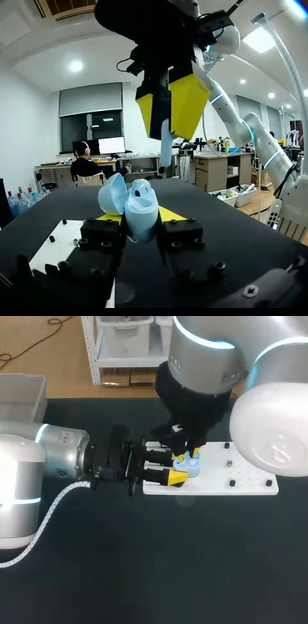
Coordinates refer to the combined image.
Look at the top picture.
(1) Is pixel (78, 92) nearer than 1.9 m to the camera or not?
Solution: No
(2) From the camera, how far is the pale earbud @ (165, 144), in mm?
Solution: 87
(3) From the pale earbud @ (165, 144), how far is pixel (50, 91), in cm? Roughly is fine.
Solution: 362
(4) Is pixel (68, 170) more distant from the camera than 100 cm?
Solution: Yes
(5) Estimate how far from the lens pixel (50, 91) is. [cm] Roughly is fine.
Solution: 227
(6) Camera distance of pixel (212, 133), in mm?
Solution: 3149
